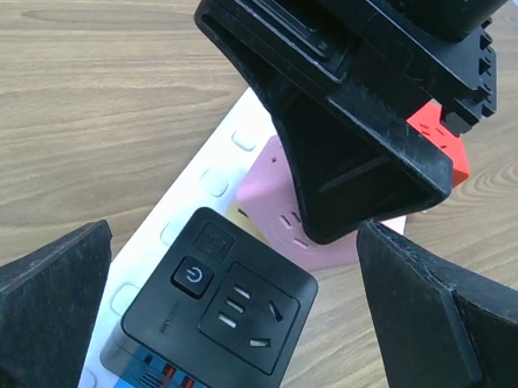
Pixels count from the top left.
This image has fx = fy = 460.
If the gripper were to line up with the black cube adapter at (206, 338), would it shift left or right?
Left.

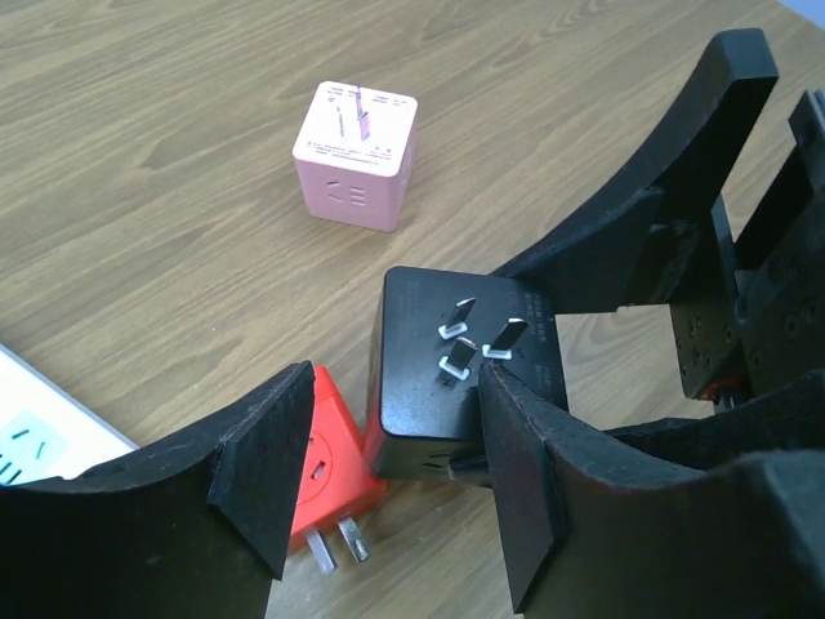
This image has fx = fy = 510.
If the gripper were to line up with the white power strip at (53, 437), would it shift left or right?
Left.

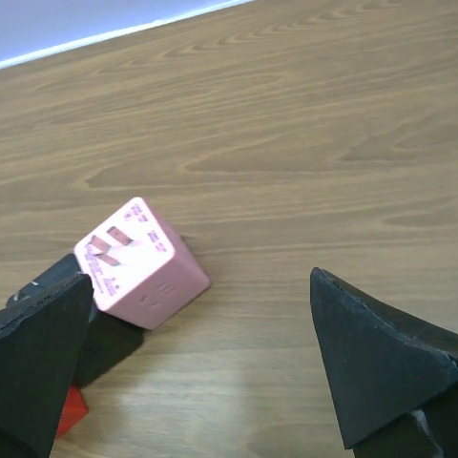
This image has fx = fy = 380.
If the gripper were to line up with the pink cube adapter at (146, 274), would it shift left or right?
Left.

